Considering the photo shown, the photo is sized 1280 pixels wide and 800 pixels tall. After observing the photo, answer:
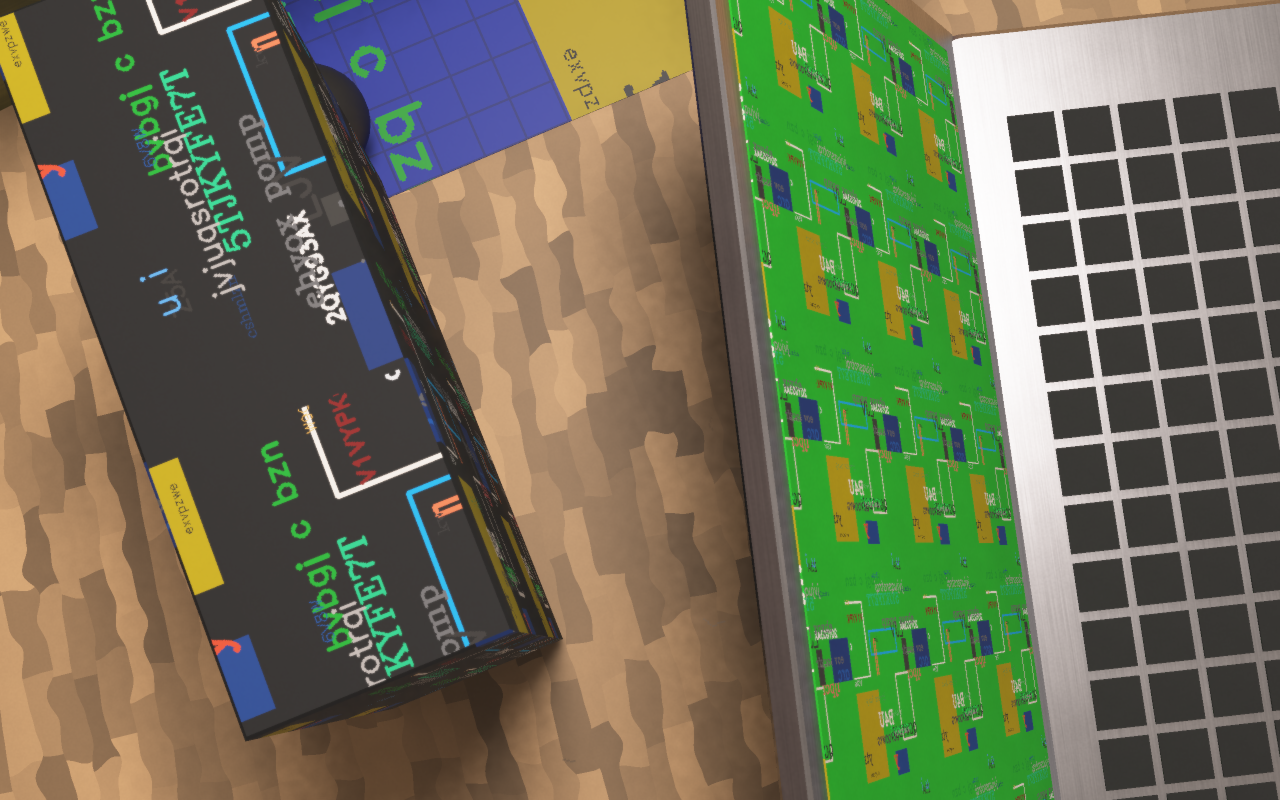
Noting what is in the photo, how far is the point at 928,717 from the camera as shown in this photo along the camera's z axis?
452mm

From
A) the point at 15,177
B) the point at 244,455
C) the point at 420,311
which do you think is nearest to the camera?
the point at 244,455

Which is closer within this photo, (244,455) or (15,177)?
(244,455)

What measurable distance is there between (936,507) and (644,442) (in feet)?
0.410

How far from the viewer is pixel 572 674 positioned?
56.8 cm

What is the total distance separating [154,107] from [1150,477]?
344 mm

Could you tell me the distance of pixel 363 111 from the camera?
0.569 m

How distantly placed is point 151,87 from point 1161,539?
1.154 ft

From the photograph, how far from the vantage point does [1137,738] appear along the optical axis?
0.552m

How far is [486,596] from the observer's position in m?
0.361

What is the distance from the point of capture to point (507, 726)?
22.27 inches

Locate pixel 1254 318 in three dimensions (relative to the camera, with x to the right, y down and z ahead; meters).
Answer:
(0.204, -0.027, 0.571)

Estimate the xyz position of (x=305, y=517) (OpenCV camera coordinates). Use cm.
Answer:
(-7.1, 2.5, 36.3)

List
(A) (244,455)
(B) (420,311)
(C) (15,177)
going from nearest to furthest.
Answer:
(A) (244,455) → (B) (420,311) → (C) (15,177)

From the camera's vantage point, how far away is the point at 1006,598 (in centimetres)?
53.2

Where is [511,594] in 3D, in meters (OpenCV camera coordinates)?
(-0.030, 0.045, 0.397)

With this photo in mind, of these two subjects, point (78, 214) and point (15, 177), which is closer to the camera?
point (78, 214)

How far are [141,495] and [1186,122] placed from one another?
37.4 cm

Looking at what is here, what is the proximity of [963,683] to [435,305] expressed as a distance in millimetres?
222

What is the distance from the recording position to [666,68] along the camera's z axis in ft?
1.961

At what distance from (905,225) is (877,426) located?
7.9 centimetres

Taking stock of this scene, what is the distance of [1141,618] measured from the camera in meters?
0.557

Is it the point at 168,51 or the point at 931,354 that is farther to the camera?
the point at 931,354
